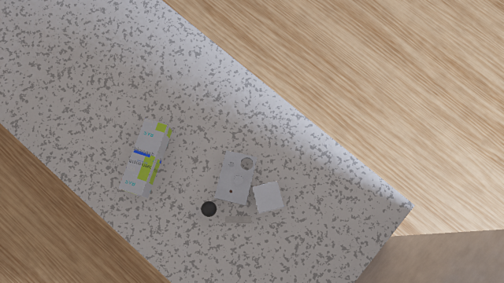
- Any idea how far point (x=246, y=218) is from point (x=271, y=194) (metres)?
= 0.093
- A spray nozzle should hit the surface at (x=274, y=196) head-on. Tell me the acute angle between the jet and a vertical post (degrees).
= 0
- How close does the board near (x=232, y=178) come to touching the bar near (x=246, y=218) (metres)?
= 0.027
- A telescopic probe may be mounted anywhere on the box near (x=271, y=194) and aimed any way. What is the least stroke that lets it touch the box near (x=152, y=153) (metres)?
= 0.250
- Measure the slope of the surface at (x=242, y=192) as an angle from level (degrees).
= 0
